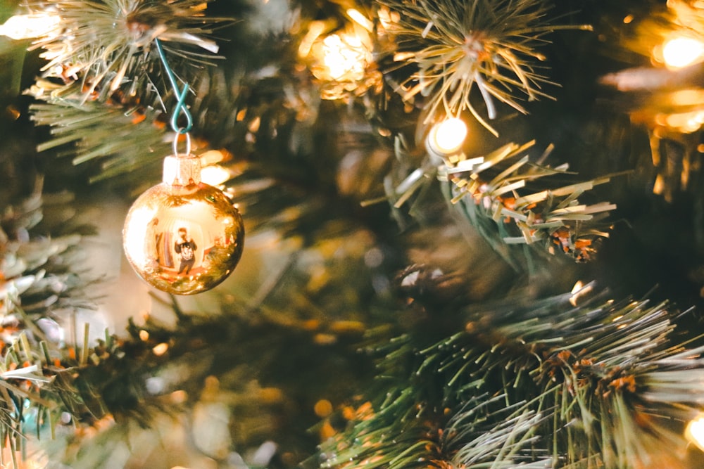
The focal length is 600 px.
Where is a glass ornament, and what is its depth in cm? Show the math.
Pixel: (183, 232)
Edge pixels: (180, 156), (186, 294)
Apparent size = √((186 − 180)² + (294 − 156)²) = 138 px
Physical size ≈ 4.1 cm
Depth = focal length × physical size ÷ apparent size = 600 × 4.1 ÷ 138 = 17.8 cm
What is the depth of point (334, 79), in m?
0.203
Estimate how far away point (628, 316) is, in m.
0.170
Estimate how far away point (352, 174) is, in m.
0.239
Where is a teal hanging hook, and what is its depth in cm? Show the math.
Pixel: (178, 94)
Edge pixels: (157, 38), (186, 133)
Apparent size = √((186 − 157)² + (133 − 38)²) = 99 px
Physical size ≈ 2.9 cm
Depth = focal length × physical size ÷ apparent size = 600 × 2.9 ÷ 99 = 17.6 cm
